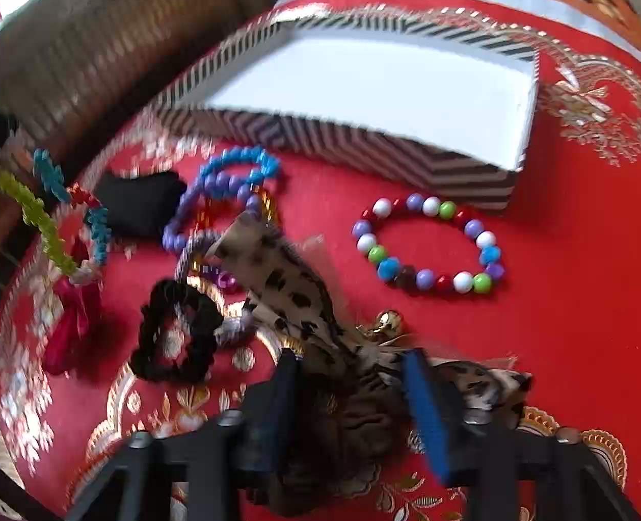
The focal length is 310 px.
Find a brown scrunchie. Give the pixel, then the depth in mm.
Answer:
(344, 432), 102 mm

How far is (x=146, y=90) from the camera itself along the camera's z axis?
46.0 cm

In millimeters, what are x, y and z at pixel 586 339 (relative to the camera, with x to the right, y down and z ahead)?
(129, 37, 109)

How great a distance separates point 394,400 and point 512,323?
0.07m

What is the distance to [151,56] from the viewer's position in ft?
1.42

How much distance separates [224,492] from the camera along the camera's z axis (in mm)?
48

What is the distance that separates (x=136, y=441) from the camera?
0.203 ft

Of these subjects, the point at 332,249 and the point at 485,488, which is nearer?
the point at 485,488

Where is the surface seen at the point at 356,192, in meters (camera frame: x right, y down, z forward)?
(0.021, -0.041, 0.183)

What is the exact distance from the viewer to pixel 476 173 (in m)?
0.14

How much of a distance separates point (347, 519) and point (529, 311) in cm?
12.6

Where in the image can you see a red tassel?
(71, 319)

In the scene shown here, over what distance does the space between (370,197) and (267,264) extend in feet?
0.29

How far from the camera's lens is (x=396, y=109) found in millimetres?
220

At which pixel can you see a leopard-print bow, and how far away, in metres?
(293, 284), 0.119 metres

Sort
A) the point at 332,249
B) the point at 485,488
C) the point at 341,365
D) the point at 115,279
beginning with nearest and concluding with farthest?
the point at 485,488
the point at 341,365
the point at 332,249
the point at 115,279

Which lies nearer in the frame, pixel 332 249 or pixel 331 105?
pixel 332 249

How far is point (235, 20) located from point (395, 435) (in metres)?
0.80

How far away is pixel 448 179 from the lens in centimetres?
15.4

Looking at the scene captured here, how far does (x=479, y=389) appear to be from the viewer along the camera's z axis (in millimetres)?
88

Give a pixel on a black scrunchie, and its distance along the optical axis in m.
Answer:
[176,332], 0.161 m
